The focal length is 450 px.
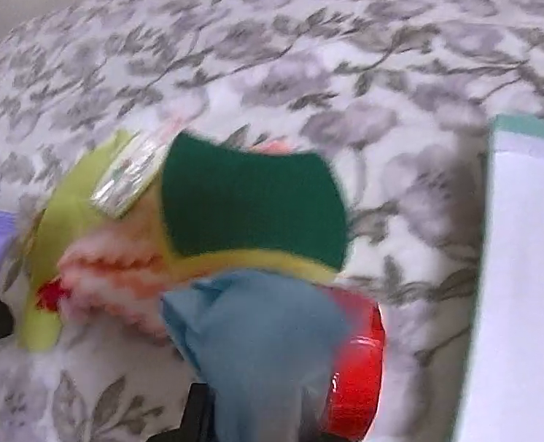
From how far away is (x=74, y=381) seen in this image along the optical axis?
238mm

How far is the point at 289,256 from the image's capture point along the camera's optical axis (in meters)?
0.212

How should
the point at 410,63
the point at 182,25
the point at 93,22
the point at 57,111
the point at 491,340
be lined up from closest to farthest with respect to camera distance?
1. the point at 491,340
2. the point at 410,63
3. the point at 57,111
4. the point at 182,25
5. the point at 93,22

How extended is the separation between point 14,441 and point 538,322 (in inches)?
12.26

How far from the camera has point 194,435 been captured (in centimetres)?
8.6

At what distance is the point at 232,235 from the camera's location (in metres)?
0.204

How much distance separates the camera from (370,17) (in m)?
0.391

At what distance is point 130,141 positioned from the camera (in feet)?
0.746

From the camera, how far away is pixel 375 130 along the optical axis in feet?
0.985

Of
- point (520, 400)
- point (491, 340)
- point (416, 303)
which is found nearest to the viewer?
point (520, 400)

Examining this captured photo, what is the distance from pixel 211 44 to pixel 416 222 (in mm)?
281

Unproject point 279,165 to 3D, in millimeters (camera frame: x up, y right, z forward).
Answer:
(29, 4, 237)

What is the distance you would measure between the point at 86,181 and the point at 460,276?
26.2 centimetres

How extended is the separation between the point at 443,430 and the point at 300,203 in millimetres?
132

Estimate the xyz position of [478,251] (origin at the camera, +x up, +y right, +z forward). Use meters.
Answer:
(-0.014, 0.115, 0.232)

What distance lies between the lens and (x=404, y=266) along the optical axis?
0.778 ft

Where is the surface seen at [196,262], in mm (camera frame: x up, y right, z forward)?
(-18, -33, 197)

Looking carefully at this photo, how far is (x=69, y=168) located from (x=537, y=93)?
0.385 metres

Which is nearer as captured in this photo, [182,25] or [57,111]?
[57,111]

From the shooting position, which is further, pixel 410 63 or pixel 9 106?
pixel 9 106

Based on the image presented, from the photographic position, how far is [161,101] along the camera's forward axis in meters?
0.380

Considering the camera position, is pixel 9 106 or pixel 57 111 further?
pixel 9 106

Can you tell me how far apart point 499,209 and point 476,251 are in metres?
0.032
